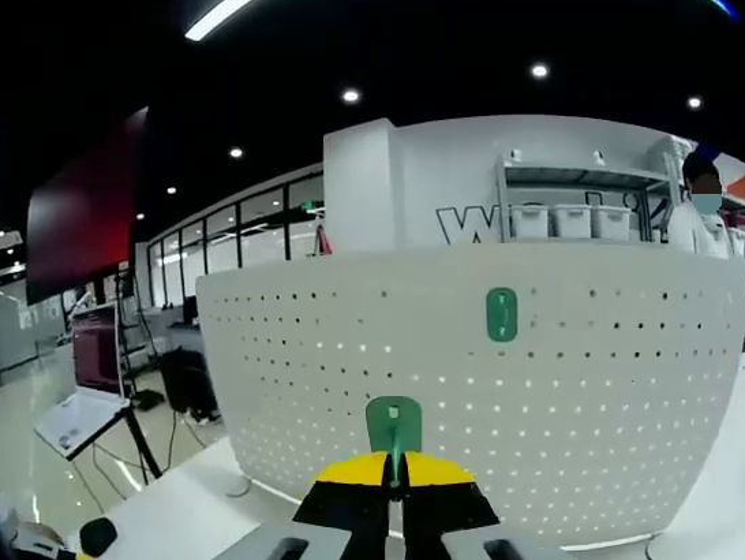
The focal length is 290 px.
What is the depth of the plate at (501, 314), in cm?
23.7
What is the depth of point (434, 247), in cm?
23.1
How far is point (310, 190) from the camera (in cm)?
339.2
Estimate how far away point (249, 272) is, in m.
0.312
